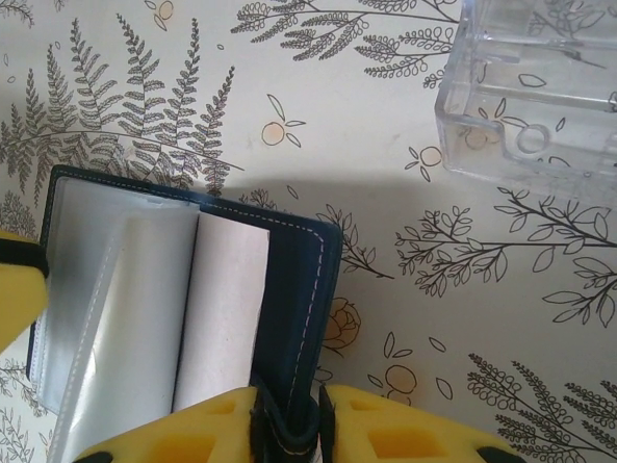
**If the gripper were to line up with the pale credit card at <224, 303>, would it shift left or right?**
Left

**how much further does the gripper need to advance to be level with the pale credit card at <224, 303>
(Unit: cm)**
Around 2 centimetres

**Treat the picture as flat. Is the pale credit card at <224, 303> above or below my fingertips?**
Above

